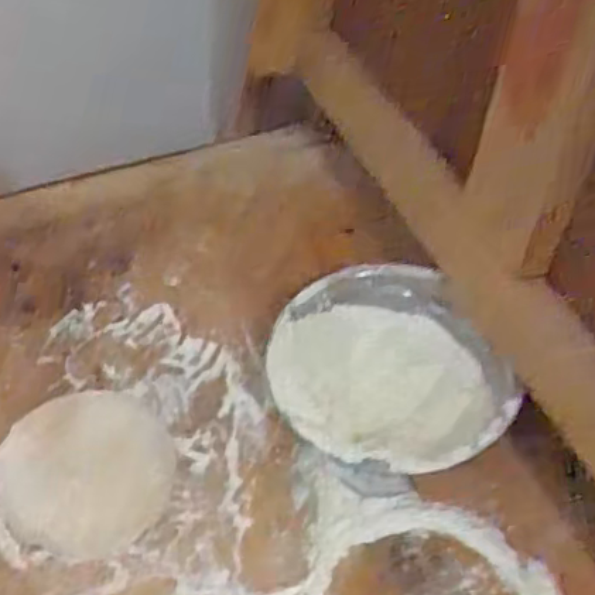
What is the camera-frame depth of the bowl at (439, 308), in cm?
48.6
